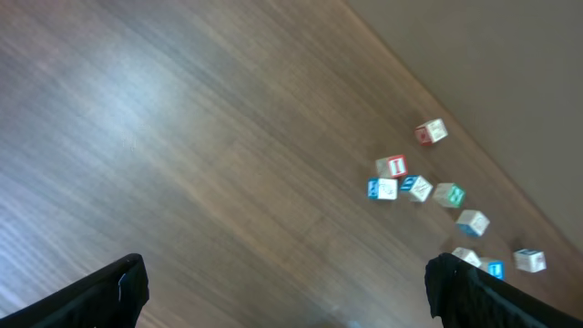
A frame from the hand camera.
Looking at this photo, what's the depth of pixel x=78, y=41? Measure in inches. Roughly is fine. ~14 in
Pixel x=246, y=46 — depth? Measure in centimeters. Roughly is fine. ~42 cm
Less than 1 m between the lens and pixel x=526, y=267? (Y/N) Y
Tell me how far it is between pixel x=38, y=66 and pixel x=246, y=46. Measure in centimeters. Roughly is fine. ~25 cm
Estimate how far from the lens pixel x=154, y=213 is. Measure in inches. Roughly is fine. ~15 in
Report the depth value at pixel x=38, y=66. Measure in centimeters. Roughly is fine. ~35 cm
